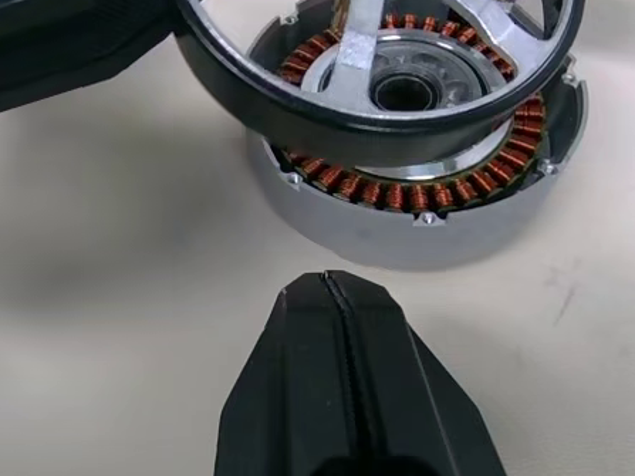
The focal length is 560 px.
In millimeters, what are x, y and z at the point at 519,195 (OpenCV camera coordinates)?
(50, -11, 147)

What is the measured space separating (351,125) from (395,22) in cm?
9.7

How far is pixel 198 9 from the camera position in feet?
0.302

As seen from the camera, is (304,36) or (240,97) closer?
(240,97)

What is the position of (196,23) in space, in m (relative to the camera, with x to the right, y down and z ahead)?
(-0.020, -0.036, 0.092)

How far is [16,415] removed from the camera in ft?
0.452

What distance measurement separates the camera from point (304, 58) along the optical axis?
168 mm

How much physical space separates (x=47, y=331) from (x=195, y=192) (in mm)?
59

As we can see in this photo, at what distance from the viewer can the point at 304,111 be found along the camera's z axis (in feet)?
0.302

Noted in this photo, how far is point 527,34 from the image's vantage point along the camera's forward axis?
4.08 inches

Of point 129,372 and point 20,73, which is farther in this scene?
point 129,372

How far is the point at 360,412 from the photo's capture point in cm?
6.4

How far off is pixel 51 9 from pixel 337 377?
2.60 inches

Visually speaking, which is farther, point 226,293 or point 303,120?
point 226,293

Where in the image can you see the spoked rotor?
(378, 23)

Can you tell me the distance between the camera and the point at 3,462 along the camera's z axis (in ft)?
0.435

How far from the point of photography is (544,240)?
163mm
